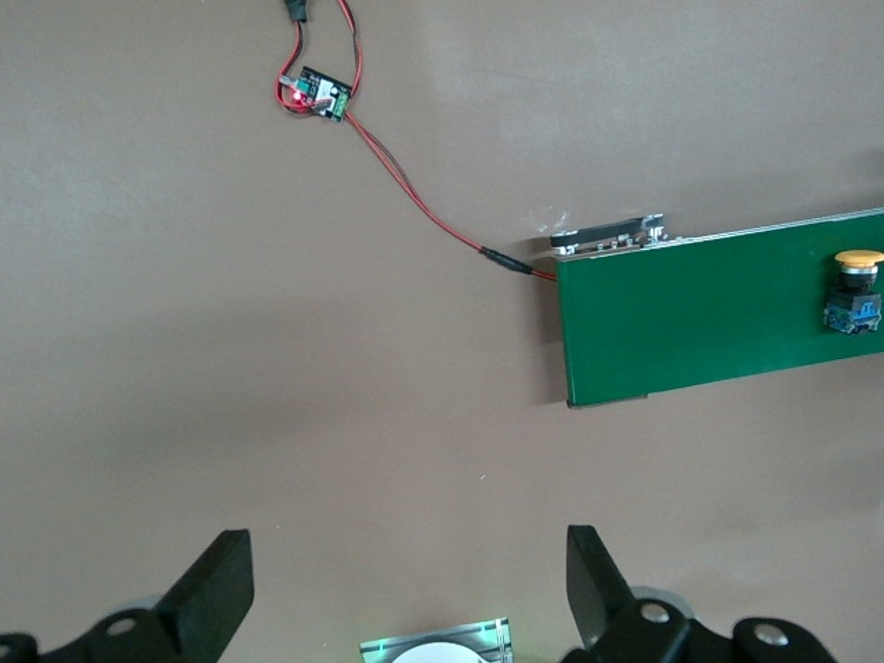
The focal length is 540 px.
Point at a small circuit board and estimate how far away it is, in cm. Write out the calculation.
Location: (321, 90)
Edge pixels: (294, 82), (346, 106)
Size in pixels = √((346 - 294)² + (106 - 82)²) = 57 px
Actual size ≈ 5.2 cm
Distance from the camera = focal length × actual size / size in pixels = 540 × 5.2 / 57 = 49.3 cm
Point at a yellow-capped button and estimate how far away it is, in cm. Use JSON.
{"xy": [851, 258], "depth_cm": 51.0}
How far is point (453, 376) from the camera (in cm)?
60.0
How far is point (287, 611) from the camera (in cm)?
66.6
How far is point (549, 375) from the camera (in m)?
0.61
